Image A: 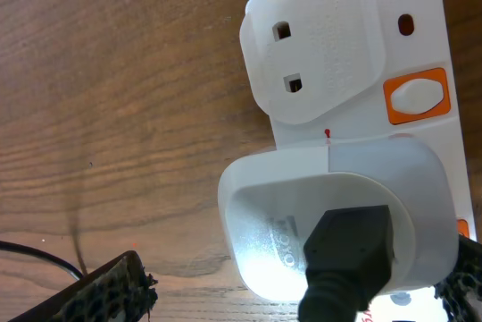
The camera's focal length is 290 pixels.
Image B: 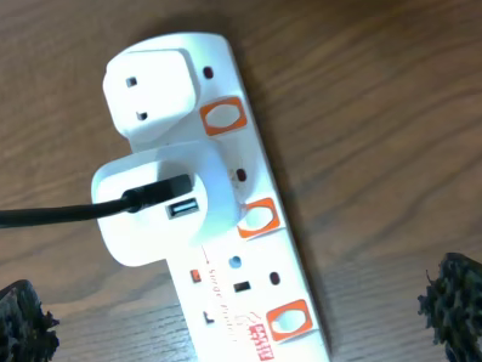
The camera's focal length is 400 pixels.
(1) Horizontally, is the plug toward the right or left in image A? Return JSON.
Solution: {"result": "right"}
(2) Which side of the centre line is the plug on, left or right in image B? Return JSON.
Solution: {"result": "left"}
